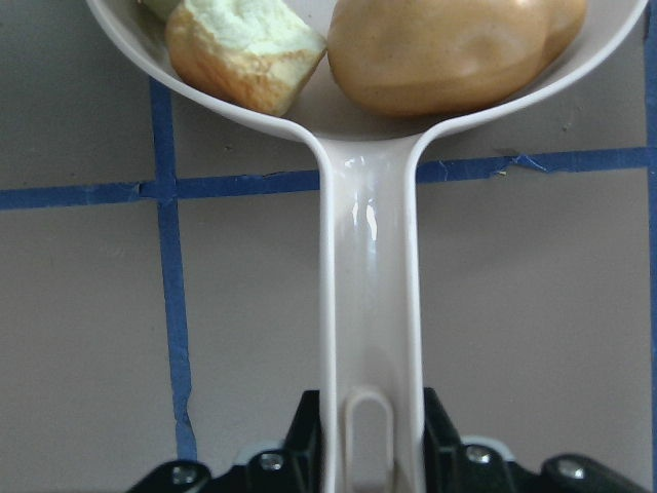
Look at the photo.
The point at (624, 117) is at a depth of 0.23 m.
The point at (468, 64) sits 0.18 m from the camera.
From the viewpoint of this photo, the point at (384, 63) is 0.18 m away.
